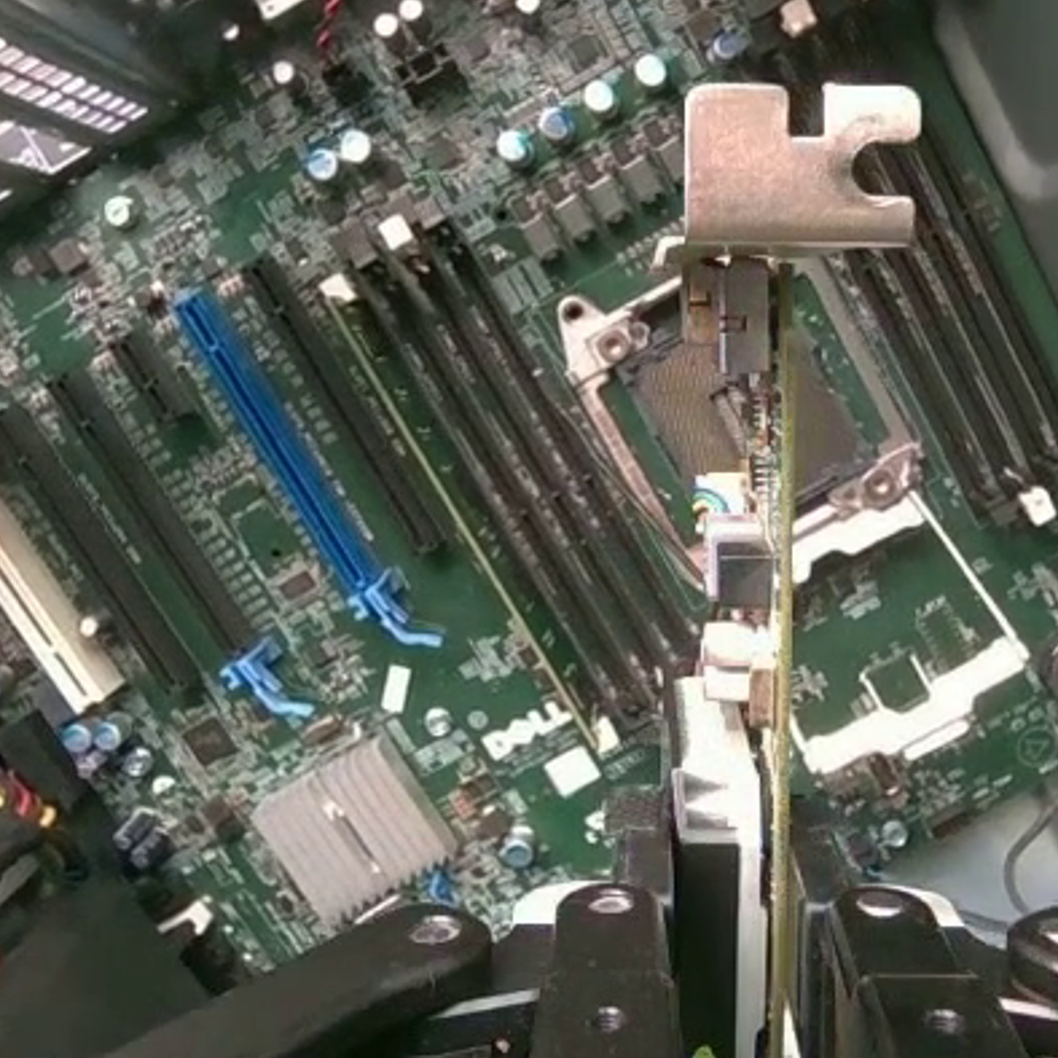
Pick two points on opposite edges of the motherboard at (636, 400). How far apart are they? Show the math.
Physical size ≈ 30.7 cm
Edges: (50, 718), (1004, 201)
Size in the image = sqrt((1004 - 50)^2 + (718 - 201)^2) = 1085 px
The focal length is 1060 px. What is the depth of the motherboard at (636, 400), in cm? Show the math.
Depth = focal length * physical size / size in the image = 1060 * 30.7 / 1085 = 30.0 cm
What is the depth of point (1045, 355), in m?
0.29
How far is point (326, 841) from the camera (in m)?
0.30
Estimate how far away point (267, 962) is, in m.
0.32
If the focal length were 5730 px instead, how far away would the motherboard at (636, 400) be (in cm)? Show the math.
Depth = focal length * physical size / size in the image = 5730 * 30.7 / 1085 = 162.1 cm
